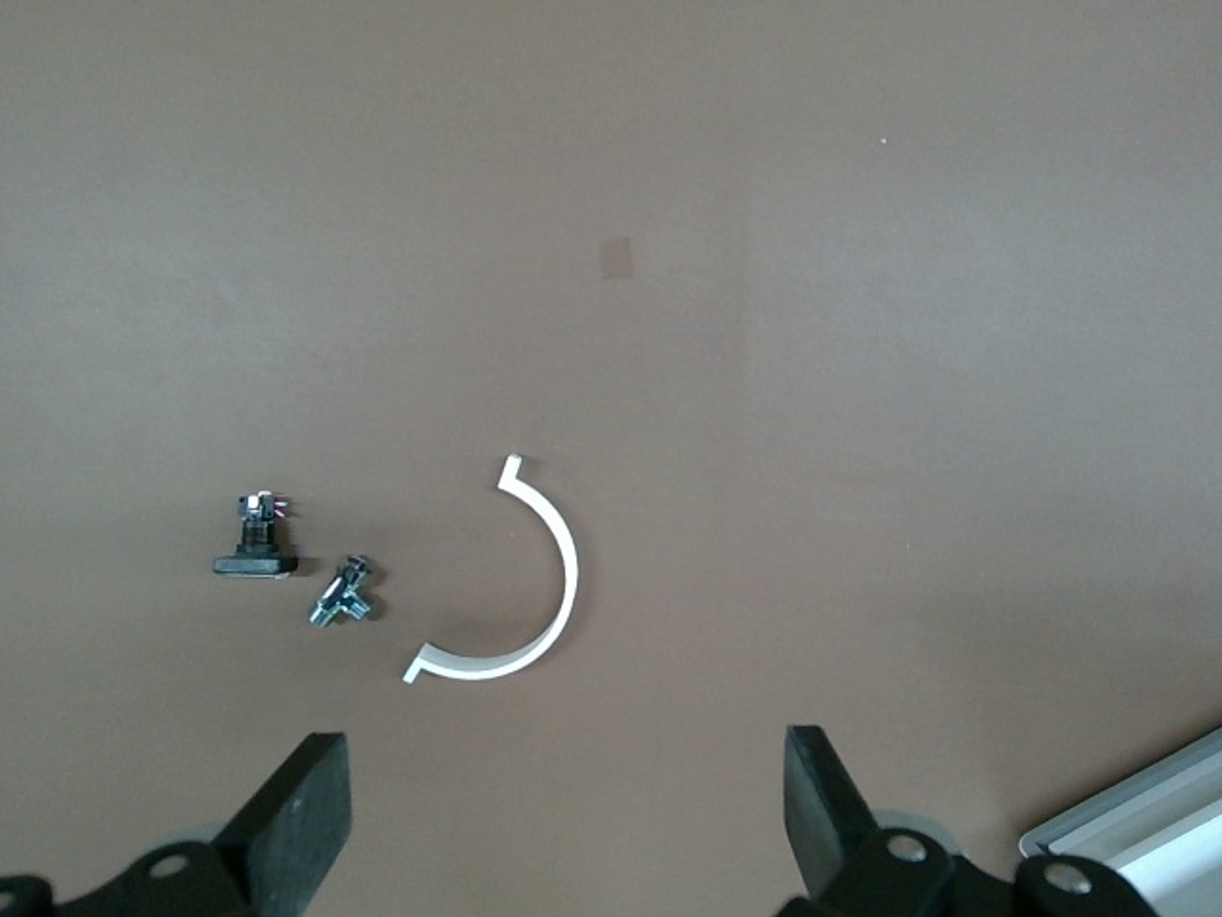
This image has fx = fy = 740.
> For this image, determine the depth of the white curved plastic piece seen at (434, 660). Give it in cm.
approx. 57.4 cm
